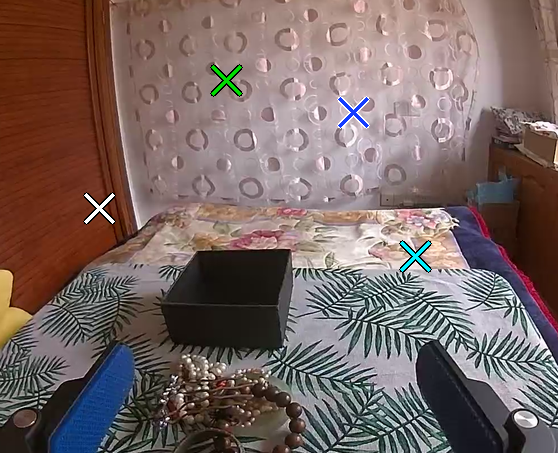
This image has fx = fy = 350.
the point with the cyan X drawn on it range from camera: 1.1 meters
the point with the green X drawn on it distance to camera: 2.1 meters
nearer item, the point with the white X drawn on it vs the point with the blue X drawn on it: the point with the white X drawn on it
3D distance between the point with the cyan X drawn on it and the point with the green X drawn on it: 1.6 meters
